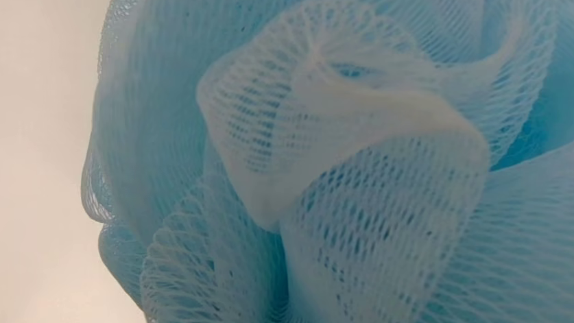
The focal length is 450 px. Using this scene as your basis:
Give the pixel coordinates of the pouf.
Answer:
(396, 219)

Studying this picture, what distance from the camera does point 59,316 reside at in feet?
0.790

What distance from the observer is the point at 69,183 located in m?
0.203

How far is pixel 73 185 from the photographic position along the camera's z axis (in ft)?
0.666

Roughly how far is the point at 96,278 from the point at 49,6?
129 millimetres

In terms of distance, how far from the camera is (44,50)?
0.178m

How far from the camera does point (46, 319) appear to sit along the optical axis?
243 millimetres

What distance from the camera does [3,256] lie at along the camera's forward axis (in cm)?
22.8

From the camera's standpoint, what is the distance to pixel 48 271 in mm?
227

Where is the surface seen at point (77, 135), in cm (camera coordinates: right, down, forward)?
(-8.8, -1.1, 19.1)

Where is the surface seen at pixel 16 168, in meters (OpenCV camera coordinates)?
(-0.121, 0.003, 0.204)

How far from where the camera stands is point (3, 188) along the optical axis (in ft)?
0.688
